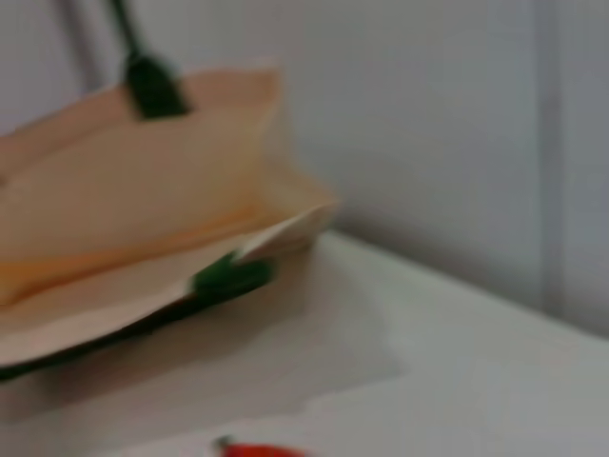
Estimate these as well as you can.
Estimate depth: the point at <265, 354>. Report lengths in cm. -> The range from the camera to the point at <265, 354> is 36.5 centimeters.
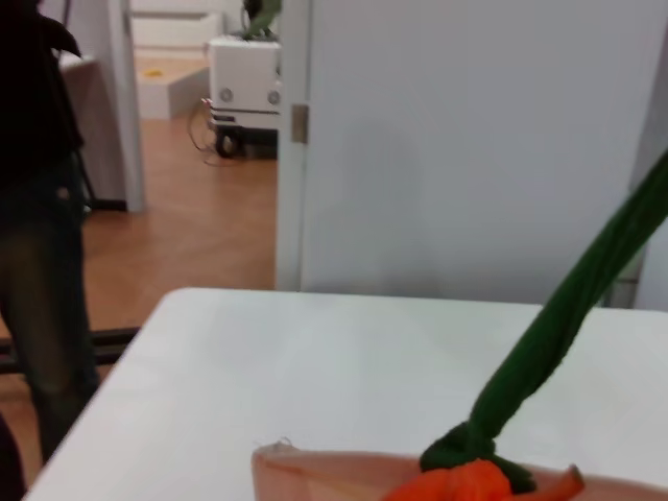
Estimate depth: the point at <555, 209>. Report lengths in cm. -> The range from the camera to the point at <555, 209> is 78.0 centimeters.
